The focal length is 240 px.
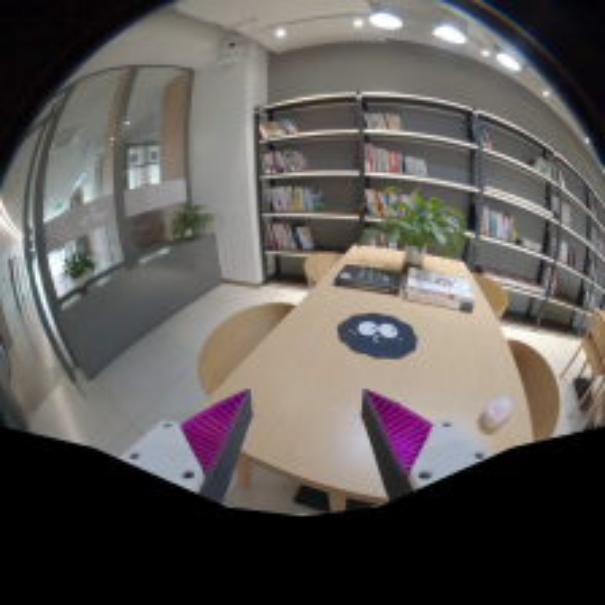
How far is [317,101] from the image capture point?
1729 mm

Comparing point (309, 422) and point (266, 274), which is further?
point (266, 274)

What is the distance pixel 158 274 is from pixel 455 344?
2.42 m

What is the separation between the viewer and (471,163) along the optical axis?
5.025 feet

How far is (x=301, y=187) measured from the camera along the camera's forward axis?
226.2cm

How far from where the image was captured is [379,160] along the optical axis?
1819 mm

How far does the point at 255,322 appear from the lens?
2.600 ft

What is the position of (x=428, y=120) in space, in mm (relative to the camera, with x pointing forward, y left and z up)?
(1517, -1232, 1788)

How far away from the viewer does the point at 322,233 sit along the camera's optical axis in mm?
2604

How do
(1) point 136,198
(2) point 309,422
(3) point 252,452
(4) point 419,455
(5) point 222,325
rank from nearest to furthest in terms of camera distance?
(4) point 419,455 → (3) point 252,452 → (2) point 309,422 → (5) point 222,325 → (1) point 136,198

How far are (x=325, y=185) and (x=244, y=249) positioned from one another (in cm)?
116.7

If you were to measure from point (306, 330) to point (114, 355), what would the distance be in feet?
6.68

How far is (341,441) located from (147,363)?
6.121 feet

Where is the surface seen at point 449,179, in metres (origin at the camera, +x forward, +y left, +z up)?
(1.740, -1.436, 1.195)

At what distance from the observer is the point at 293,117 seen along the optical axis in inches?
80.79

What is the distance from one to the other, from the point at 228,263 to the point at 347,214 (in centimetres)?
154.3

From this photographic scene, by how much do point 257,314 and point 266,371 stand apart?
0.33 meters

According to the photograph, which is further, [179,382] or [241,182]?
[241,182]

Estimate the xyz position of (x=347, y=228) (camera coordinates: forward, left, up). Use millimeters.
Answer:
(2462, -479, 800)

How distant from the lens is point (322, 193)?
2375 millimetres

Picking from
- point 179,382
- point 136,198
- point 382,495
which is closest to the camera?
point 382,495

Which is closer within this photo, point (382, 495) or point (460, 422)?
point (382, 495)

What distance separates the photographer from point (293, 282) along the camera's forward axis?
2.78 m
